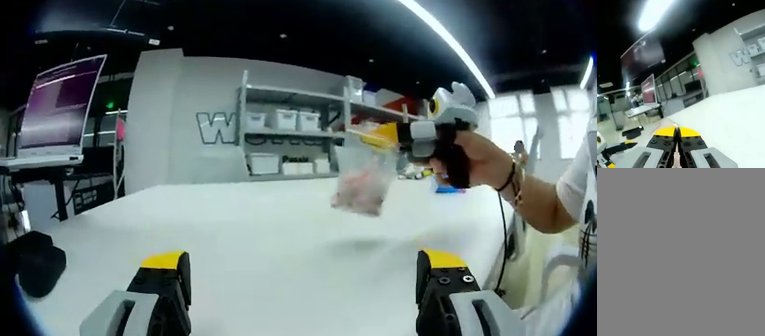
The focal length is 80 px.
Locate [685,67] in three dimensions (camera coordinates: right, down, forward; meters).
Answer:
(0.206, -0.799, 4.190)

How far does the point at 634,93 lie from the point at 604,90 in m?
1.813

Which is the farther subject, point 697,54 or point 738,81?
point 697,54

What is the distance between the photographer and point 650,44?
0.632 meters

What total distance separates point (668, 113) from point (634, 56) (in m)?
2.397

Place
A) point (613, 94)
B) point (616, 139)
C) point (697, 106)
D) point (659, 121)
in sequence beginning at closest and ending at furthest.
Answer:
1. point (659, 121)
2. point (697, 106)
3. point (616, 139)
4. point (613, 94)

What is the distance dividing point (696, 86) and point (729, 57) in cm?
156.9

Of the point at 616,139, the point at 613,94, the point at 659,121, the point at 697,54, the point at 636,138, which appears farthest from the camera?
the point at 613,94

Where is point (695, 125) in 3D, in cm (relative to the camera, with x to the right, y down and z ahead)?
(7.8, 21.2, 39.9)

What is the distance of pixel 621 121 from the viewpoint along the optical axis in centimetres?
267.3

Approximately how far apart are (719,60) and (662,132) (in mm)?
2899

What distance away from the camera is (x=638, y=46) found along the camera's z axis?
0.684 m

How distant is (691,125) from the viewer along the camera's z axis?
404mm

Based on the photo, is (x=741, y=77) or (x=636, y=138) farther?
(x=741, y=77)

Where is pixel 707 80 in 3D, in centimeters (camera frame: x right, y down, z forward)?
(92.4, -13.0, 286.7)

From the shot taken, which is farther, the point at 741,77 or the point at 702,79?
the point at 702,79

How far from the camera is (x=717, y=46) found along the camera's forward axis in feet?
8.497

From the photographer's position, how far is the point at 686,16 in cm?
178.4

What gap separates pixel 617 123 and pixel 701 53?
14.392 ft

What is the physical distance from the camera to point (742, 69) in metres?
2.099

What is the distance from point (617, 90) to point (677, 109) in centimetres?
353.3

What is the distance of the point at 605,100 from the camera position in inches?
115.57

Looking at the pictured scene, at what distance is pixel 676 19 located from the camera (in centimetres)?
184.9
